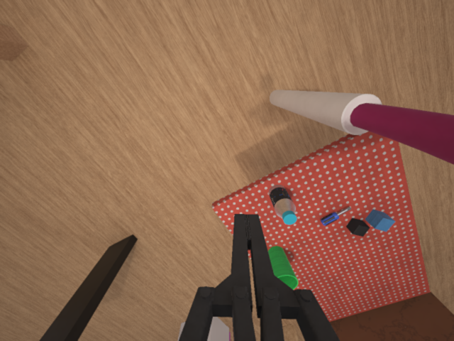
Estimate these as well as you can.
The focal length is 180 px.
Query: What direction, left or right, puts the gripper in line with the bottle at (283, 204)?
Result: That's right.
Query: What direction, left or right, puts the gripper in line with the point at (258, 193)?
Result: That's right.
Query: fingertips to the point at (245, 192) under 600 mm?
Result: Yes.
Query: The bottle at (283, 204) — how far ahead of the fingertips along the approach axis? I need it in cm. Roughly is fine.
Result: 26 cm along the approach axis.
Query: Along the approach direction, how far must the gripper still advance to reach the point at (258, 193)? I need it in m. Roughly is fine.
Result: Approximately 0.34 m.
